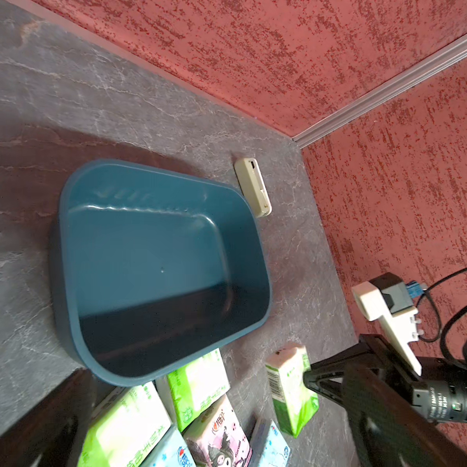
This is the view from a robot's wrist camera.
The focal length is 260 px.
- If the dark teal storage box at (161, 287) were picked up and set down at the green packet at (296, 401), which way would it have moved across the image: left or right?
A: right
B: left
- A
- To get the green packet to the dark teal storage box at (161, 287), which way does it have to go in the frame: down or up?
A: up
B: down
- A
